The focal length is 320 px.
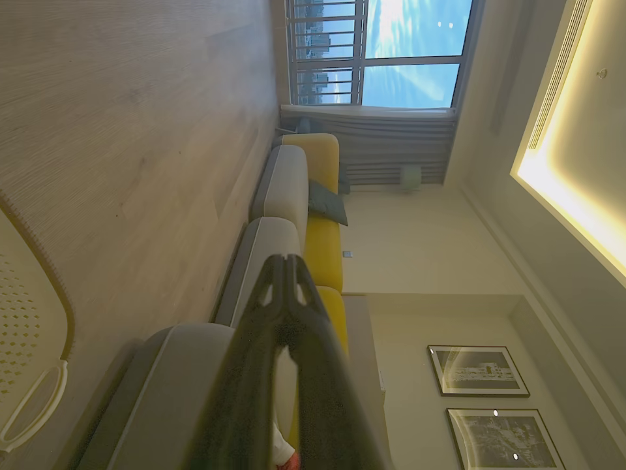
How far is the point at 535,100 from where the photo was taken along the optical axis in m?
3.056

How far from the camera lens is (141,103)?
84.8cm

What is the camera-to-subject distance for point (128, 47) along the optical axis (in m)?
0.770

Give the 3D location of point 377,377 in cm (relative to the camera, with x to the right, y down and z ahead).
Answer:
(40.7, 90.7, 207.1)

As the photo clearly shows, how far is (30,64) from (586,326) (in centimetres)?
345.7

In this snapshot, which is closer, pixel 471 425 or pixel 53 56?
pixel 53 56

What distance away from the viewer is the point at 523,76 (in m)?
3.306

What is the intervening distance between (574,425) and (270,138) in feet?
10.699

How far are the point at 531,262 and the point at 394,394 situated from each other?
6.206 feet

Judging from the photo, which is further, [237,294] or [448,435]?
[448,435]

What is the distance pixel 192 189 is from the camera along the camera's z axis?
1199 mm

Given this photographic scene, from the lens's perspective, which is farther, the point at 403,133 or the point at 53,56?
the point at 403,133

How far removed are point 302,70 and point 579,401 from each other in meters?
4.137

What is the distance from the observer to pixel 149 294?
2.950ft

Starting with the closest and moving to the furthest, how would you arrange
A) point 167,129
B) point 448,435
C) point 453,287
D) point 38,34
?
point 38,34 < point 167,129 < point 448,435 < point 453,287

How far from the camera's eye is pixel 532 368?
8.508 feet

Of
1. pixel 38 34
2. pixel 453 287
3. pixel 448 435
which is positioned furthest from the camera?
pixel 453 287

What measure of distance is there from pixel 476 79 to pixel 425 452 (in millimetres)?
3604

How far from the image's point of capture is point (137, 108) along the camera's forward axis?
822mm

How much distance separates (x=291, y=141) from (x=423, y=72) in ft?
7.595

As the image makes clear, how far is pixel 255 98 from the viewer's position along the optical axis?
7.794 ft

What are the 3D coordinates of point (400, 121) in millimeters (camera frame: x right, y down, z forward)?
(1011, -1329, 3719)

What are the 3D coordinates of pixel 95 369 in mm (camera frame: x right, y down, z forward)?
(-482, 299, 671)
